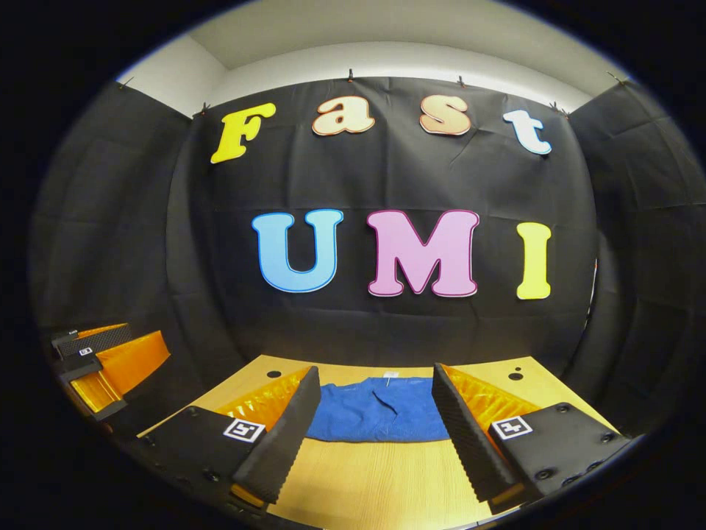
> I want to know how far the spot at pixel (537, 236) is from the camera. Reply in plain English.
Close to 62.9 cm.
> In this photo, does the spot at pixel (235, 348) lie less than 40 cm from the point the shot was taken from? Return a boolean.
False
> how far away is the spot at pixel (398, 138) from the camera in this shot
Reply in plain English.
Close to 70.1 cm.
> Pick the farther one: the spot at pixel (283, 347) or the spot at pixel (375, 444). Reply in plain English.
The spot at pixel (283, 347) is deeper.
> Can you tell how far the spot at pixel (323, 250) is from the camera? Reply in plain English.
It's roughly 77.0 cm from the lens.
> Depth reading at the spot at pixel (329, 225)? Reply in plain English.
It's 76.1 cm away.
